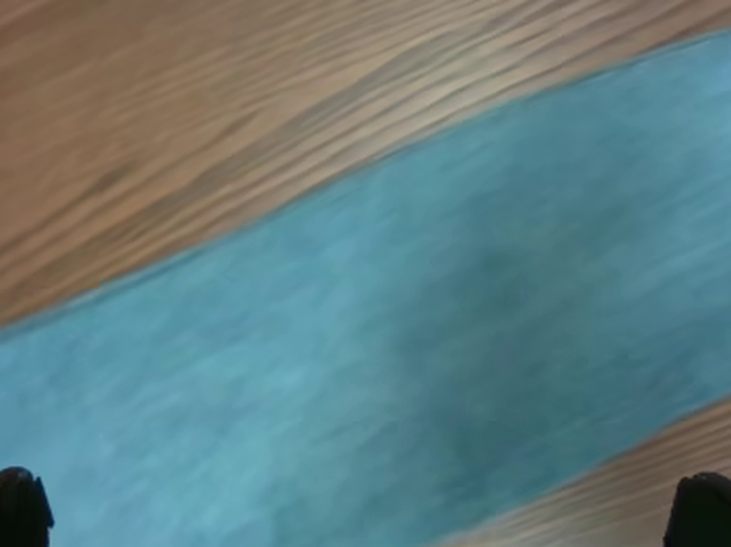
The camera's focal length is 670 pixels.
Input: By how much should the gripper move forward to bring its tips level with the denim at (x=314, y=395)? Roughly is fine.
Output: 8 in in the pointing direction.
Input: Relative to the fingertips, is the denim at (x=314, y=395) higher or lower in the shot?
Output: The denim at (x=314, y=395) is higher in the shot.
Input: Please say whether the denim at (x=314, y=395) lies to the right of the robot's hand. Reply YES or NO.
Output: NO.
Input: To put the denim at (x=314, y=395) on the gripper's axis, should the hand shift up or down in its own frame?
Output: The gripper should go down.
